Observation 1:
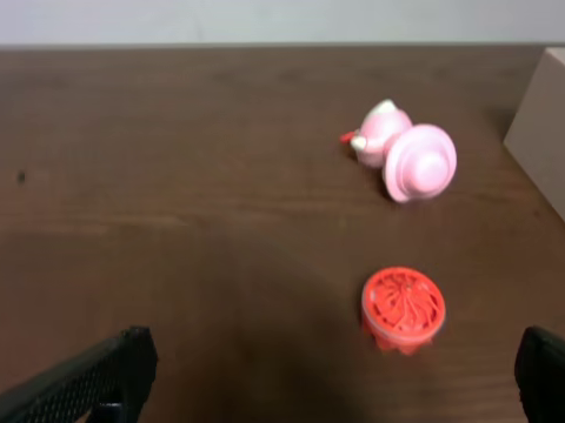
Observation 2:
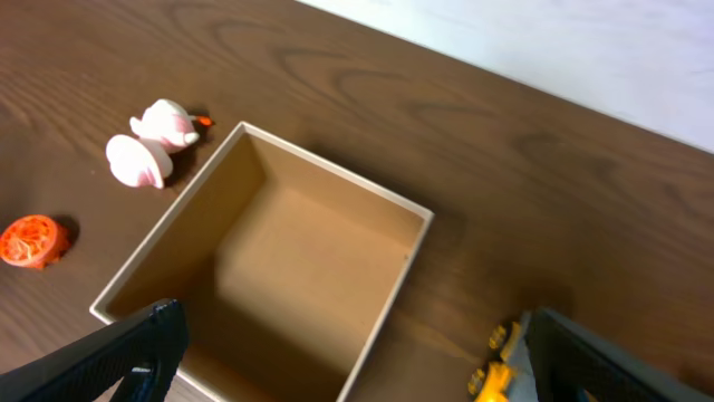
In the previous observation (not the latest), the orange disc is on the right.
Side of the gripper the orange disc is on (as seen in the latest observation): left
